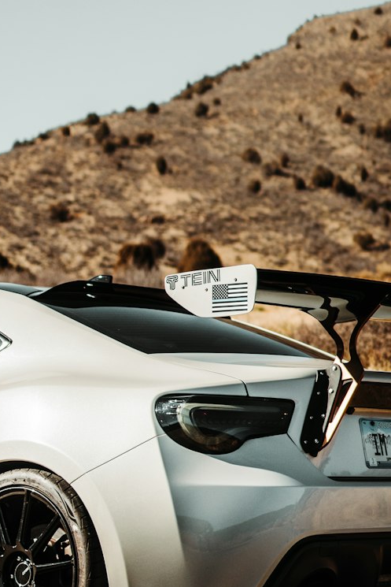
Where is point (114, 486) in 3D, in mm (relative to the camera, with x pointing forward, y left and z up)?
(4478, 291, -695)

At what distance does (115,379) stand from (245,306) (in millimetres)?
760

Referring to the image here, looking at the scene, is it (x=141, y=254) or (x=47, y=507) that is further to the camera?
(x=141, y=254)

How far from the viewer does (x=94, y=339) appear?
4.96 meters

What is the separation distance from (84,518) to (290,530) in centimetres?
76

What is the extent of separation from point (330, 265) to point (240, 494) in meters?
46.7

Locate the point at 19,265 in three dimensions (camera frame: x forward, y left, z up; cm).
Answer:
(4846, 692, 110)

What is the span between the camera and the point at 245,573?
4.37 m

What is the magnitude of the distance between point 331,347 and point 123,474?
1225cm

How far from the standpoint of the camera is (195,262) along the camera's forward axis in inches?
1767

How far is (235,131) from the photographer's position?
6512cm

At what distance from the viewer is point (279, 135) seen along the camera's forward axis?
6466 cm

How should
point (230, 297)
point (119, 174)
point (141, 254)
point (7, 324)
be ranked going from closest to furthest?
point (230, 297)
point (7, 324)
point (141, 254)
point (119, 174)

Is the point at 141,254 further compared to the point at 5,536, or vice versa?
the point at 141,254

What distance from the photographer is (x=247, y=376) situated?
15.1 ft

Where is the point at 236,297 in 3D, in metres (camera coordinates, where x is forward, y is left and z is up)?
(4.31, -0.14, -0.01)

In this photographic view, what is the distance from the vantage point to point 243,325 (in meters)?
5.98

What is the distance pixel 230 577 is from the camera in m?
4.36

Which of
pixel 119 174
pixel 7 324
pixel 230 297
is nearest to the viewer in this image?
pixel 230 297

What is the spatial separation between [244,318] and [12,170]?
35.7 metres

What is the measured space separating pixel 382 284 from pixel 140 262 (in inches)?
1663

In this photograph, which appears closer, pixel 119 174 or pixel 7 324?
pixel 7 324

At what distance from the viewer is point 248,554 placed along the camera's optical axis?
4.35m
